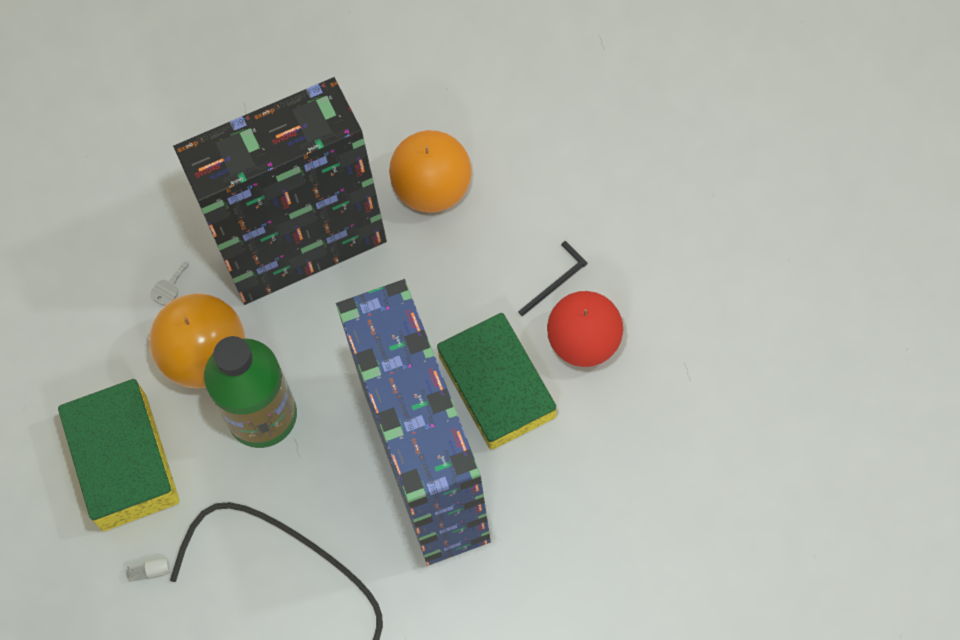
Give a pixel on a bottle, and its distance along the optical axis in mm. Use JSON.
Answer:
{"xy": [250, 391], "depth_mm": 1337}

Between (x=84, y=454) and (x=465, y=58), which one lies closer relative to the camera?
(x=84, y=454)

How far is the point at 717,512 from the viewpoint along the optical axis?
1.395 metres

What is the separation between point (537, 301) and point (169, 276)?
342 mm

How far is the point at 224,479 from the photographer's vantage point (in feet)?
4.683

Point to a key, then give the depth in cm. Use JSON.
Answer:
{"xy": [167, 287], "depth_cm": 150.0}

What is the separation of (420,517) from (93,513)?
0.305 metres

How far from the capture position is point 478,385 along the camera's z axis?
4.665 feet

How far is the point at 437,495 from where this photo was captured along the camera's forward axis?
4.024ft

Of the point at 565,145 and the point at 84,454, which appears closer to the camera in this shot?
the point at 84,454

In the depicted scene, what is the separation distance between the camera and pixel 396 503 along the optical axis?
1.412m

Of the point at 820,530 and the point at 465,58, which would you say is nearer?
the point at 820,530

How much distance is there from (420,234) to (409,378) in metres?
0.291

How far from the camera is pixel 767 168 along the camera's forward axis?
152.4 centimetres

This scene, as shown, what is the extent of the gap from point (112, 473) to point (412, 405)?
0.310 metres

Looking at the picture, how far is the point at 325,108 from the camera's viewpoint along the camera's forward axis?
1330 millimetres

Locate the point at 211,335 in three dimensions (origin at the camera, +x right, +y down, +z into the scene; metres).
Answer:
(-0.231, 0.013, 1.403)

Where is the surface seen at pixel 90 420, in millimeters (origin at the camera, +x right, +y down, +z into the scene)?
(-338, 87, 1412)

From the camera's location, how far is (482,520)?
4.351 ft
